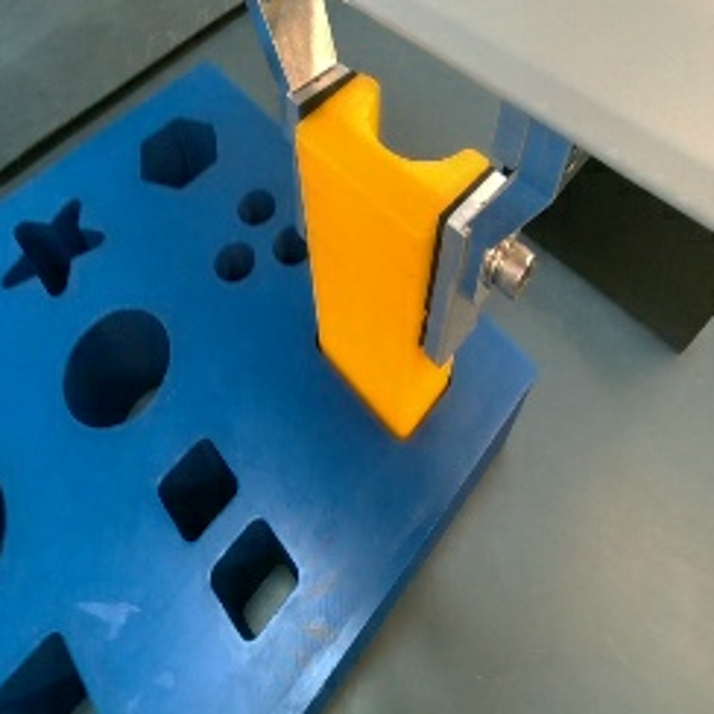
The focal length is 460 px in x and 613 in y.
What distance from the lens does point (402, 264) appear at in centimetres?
11.9

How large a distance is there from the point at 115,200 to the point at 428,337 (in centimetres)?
18.1

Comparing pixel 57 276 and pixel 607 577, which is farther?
pixel 57 276

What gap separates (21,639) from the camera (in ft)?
0.48

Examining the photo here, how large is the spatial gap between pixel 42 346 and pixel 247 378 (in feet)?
0.30

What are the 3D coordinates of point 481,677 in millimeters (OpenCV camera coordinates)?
(51, 99, 186)

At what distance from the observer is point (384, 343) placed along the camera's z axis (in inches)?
5.73

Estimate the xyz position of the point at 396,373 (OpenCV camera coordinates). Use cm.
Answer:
(1.3, 0.4, 15.0)

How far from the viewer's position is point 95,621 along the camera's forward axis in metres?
0.15

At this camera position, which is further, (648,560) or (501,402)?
(648,560)

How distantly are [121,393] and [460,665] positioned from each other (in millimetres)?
185

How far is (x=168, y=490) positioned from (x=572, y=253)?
231mm

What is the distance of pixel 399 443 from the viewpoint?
0.573 feet

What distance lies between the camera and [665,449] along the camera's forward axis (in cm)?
22.5

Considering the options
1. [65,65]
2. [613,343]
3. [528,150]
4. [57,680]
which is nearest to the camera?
[528,150]

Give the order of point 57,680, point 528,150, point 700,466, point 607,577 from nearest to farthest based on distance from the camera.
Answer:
1. point 528,150
2. point 57,680
3. point 607,577
4. point 700,466

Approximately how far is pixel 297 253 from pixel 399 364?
0.10 meters

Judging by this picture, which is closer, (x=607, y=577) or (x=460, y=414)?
(x=460, y=414)

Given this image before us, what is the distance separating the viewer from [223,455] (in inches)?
6.82

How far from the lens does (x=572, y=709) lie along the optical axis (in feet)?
0.59

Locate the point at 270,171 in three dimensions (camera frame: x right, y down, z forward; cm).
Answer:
(-4.4, -7.2, 23.5)

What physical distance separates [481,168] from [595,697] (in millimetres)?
167

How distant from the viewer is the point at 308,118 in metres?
0.13
